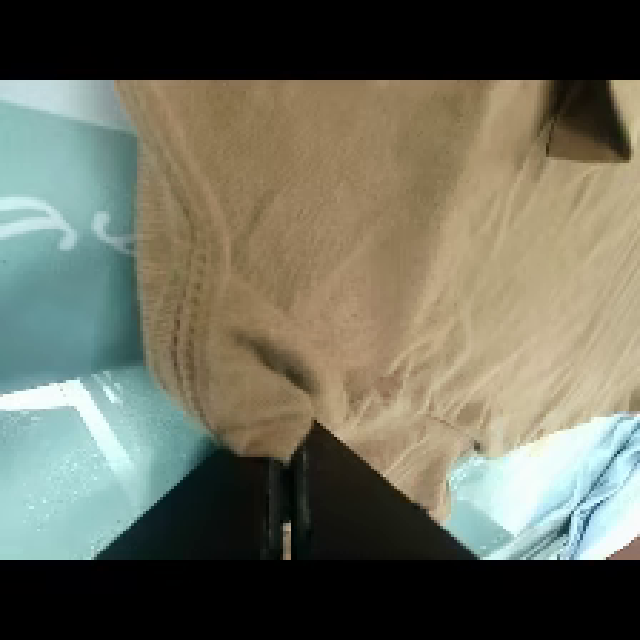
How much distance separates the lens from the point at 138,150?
0.131 m

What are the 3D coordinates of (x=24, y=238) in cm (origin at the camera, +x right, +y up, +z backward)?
(-5.0, 1.7, -12.4)

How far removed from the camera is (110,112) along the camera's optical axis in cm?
12.4

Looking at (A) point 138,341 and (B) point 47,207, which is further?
(A) point 138,341

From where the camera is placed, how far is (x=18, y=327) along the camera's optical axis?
5.22 inches

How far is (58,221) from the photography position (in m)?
0.127

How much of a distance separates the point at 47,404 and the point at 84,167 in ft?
0.173

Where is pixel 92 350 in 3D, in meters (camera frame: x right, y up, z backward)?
(-0.044, -0.004, -0.148)

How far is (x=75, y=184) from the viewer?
0.412ft

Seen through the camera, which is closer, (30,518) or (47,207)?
(47,207)

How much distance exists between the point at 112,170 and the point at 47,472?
7.2 centimetres

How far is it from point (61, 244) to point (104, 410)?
4.5cm

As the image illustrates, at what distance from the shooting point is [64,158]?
0.122 meters

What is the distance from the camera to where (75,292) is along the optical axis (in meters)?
0.137

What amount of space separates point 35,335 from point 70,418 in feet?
0.084

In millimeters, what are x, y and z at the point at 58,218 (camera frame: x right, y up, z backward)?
(-44, 21, -127)

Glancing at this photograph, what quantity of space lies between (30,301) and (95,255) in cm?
1.5

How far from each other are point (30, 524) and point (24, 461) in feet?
0.068

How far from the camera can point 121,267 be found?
0.466ft

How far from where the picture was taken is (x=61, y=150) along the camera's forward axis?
121 mm
